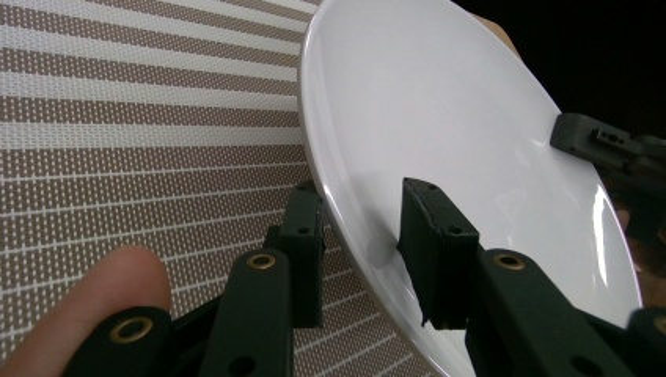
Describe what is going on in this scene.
A white plate is tilted up, with the edge of it between the dark jaws of a gripper. Another dark gripper-like part touches its far side on the right. A brown and white striped woven surface lies beneath, and a fingertip shows at the lower left.
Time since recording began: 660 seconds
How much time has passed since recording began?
660 seconds have passed since recording began.
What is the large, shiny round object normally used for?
Serving or holding food.
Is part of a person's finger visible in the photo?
Yes, a fingertip can be seen near the lower left.
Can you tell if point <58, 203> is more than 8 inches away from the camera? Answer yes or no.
No
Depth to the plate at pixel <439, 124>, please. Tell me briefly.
The plate at pixel <439, 124> lies at roughly 6.9 inches from the camera.
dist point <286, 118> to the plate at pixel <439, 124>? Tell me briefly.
The straight-line distance between point <286, 118> and the plate at pixel <439, 124> is 3.4 inches.
